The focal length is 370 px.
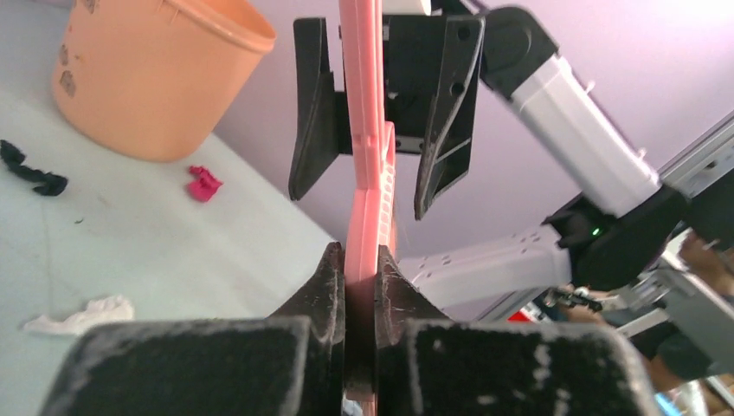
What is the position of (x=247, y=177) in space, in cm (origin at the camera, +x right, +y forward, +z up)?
(-23.1, 70.3, 6.1)

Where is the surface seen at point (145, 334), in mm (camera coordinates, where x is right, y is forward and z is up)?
(-21, 34, -12)

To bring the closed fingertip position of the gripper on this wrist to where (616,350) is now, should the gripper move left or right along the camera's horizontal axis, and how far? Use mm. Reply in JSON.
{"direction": "right", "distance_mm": 25}

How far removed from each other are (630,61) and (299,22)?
60.0 centimetres

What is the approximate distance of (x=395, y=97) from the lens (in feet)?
0.884

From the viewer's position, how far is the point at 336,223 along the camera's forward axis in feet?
2.618

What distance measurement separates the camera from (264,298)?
50.6 centimetres

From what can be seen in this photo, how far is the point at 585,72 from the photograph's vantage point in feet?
2.027

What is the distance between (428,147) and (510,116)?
19.94 inches

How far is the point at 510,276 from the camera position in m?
0.410

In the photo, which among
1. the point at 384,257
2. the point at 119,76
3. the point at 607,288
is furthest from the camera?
the point at 119,76

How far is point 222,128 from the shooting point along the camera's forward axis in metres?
0.778

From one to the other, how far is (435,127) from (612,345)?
0.628 feet

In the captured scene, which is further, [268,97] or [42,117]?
[268,97]

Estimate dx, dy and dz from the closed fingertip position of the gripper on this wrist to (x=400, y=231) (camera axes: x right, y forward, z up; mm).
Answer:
(66, 618, -28)

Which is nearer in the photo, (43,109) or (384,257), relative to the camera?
(384,257)

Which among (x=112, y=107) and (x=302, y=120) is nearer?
(x=302, y=120)

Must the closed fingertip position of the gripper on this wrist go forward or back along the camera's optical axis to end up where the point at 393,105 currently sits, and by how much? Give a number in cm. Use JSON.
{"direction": "forward", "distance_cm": 12.7}

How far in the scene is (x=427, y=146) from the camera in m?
0.212

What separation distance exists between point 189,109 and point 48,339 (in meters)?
0.325

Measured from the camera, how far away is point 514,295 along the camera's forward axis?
29.60 inches

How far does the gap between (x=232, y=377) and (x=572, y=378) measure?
29mm

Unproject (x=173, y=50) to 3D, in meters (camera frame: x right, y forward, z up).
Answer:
(-0.237, 0.447, 0.192)

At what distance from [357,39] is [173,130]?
0.515m

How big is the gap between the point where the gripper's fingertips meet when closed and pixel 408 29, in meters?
0.162

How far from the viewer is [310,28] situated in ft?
0.812

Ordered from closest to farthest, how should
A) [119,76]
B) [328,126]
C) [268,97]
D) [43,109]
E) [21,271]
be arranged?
[328,126]
[21,271]
[119,76]
[43,109]
[268,97]
